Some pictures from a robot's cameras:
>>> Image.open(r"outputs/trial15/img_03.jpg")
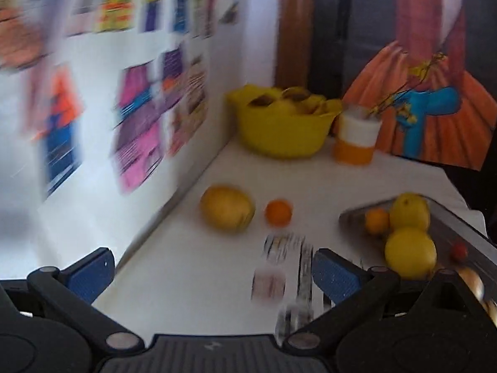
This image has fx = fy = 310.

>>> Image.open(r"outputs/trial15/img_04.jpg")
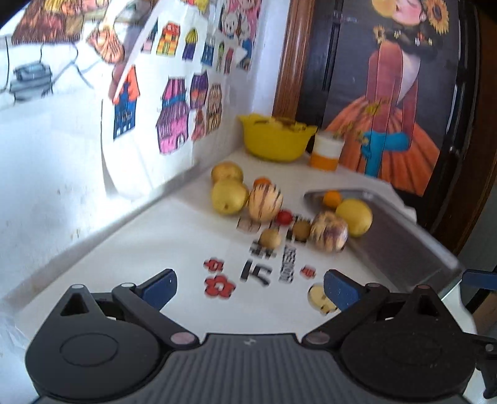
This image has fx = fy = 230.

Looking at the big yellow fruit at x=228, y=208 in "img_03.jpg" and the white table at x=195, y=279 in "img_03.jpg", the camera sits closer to the white table.
